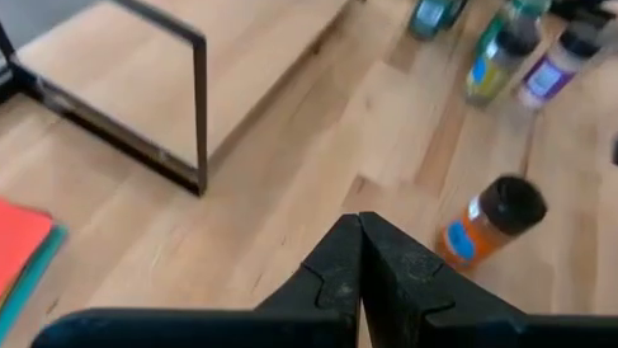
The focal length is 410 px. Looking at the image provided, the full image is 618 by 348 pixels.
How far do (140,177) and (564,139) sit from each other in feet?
1.649

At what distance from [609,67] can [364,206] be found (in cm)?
52.2

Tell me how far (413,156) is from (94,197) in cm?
31.3

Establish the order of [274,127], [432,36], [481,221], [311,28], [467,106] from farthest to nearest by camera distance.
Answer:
[432,36]
[467,106]
[311,28]
[274,127]
[481,221]

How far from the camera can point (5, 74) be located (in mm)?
376

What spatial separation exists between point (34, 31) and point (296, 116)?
58.10 inches

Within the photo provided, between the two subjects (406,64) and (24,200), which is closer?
(24,200)

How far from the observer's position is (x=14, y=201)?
1.091ft

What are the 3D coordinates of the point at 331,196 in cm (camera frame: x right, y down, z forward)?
(2.2, 2.1, 39.9)

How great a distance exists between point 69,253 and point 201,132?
146 mm

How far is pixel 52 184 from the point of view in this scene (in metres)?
0.346

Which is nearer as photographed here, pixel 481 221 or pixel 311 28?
pixel 481 221

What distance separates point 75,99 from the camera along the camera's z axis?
347 mm

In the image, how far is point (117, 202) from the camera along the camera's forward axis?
0.350m

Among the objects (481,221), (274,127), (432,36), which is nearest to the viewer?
(481,221)

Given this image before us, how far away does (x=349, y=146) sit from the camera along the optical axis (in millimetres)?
436

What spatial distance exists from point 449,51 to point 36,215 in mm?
519

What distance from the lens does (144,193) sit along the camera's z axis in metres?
0.360

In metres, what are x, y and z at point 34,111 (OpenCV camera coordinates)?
(-0.254, -0.058, 0.380)

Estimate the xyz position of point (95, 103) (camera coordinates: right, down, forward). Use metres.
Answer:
(-0.179, -0.059, 0.345)

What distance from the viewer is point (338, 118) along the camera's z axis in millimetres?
455

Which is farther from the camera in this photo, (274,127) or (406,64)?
(406,64)

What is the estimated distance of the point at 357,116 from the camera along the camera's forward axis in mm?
463
